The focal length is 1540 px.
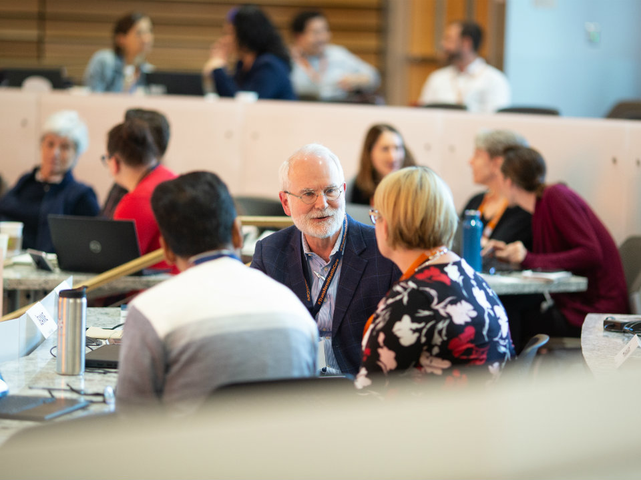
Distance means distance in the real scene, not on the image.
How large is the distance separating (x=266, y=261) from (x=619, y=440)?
13.0 ft

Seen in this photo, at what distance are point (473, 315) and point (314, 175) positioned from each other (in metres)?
1.39

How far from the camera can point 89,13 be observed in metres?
17.9

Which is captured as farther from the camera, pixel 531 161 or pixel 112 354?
pixel 531 161

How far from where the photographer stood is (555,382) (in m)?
0.73

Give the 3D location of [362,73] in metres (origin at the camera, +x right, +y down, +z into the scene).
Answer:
(0.40, -1.59, 14.70)

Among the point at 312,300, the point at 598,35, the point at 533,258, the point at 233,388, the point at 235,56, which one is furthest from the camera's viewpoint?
the point at 598,35

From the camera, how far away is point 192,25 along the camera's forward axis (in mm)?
18312

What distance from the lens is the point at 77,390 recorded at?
3402 mm

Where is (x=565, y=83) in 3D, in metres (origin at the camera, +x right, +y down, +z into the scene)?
(2.41, -1.54, 15.13)

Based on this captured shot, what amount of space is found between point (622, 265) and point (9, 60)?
11192 mm

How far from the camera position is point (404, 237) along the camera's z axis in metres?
3.68

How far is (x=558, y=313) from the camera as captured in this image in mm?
7633

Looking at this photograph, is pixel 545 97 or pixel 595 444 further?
pixel 545 97

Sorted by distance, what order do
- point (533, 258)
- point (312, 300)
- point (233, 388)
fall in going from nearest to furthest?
point (233, 388) → point (312, 300) → point (533, 258)

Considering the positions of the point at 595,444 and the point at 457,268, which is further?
the point at 457,268

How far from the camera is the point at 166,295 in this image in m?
2.77

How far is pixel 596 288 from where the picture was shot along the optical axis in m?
7.56

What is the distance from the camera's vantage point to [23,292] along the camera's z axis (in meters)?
6.79

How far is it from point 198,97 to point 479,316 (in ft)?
26.8

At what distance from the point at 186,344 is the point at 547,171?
7.92 m

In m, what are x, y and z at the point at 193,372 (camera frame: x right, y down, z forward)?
(-0.22, 0.24, 2.73)

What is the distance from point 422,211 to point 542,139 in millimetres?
6913
